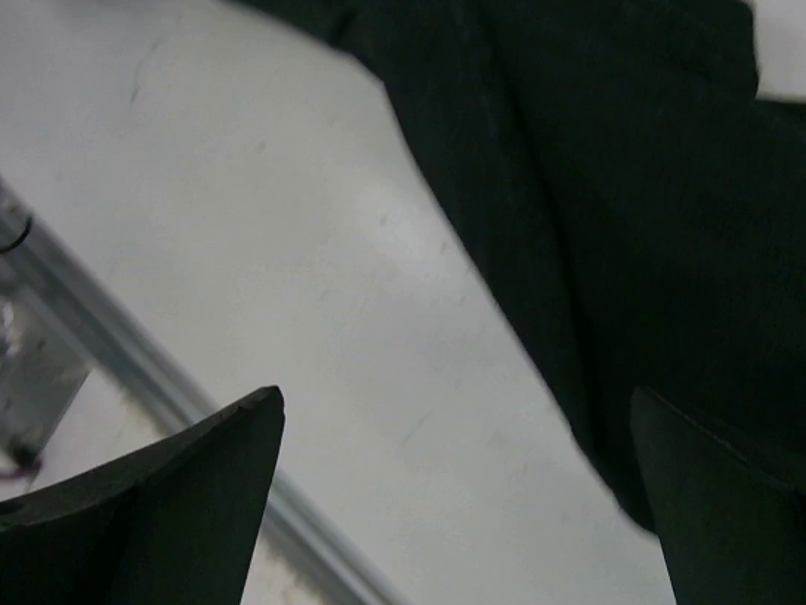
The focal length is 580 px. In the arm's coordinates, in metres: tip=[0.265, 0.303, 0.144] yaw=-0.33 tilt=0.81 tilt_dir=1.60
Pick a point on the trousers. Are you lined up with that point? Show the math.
Trousers: pixel (644, 163)
Where the gripper would land if lowered straight down: (550, 324)
Gap right in the image ≈ 0.041 m
Gap up in the image ≈ 0.073 m
Image right, in the arm's axes = (cos(yaw), sin(yaw)) = (cos(-0.33), sin(-0.33)) = (0.946, -0.324)
Image up, in the arm's axes = (-sin(yaw), cos(yaw)) = (0.324, 0.946)
Move = gap right × image right + gap up × image up = 0.041 × (0.946, -0.324) + 0.073 × (0.324, 0.946) = (0.062, 0.056) m
Target = tip + move = (0.265, 0.303) + (0.062, 0.056) = (0.327, 0.359) m
Length of the move = √(0.062² + 0.056²) = 0.084 m
Lined up (within 0.02 m)? 0.084 ≥ 0.02, so no
